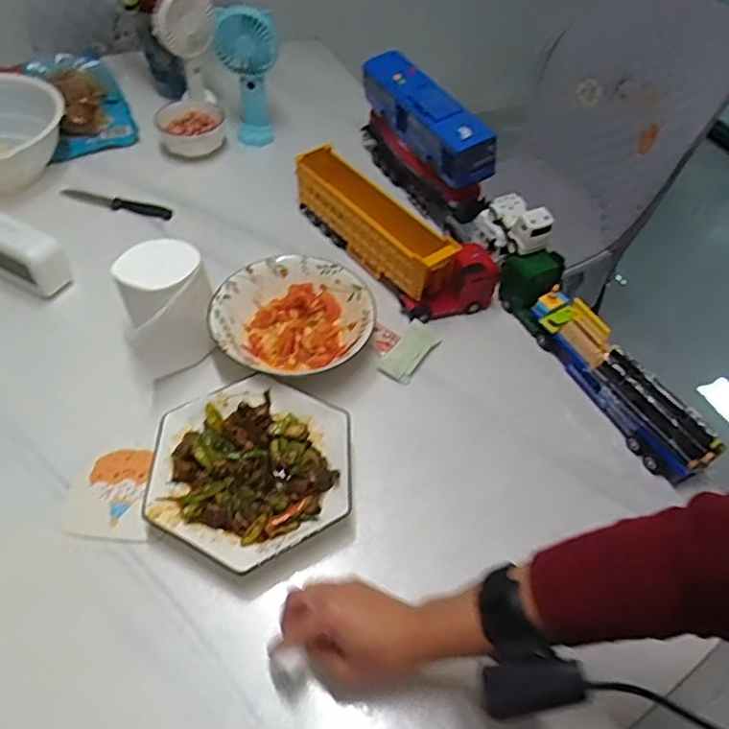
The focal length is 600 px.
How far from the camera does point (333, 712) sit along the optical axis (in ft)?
1.662

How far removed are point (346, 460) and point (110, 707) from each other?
0.296m

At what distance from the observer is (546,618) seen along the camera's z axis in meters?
0.409

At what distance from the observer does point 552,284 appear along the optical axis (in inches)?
29.19

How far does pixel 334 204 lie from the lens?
0.820m

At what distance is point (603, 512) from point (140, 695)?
1.562 ft

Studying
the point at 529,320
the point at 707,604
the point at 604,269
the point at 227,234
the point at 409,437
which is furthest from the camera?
the point at 604,269

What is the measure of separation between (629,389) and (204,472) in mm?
459

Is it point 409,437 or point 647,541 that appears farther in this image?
point 409,437

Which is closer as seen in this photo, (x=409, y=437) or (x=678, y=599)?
(x=678, y=599)

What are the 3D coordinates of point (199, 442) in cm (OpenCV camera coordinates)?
(-17.1, 8.1, 62.2)

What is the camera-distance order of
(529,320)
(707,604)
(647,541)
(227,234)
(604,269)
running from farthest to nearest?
(604,269), (227,234), (529,320), (647,541), (707,604)

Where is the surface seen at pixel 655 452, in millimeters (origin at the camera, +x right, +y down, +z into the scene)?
(314, 95, 646)

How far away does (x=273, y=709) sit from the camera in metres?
0.502

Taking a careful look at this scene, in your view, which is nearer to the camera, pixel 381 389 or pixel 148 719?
pixel 148 719

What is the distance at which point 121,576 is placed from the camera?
0.570 meters

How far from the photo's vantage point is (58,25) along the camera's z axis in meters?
1.288

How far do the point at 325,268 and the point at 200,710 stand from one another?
0.494 meters

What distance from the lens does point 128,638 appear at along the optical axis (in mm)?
532

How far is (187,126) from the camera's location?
961 millimetres

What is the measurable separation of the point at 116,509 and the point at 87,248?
44.4cm

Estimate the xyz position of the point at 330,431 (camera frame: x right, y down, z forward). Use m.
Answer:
(-0.036, 0.071, 0.639)

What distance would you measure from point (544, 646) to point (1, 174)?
980mm
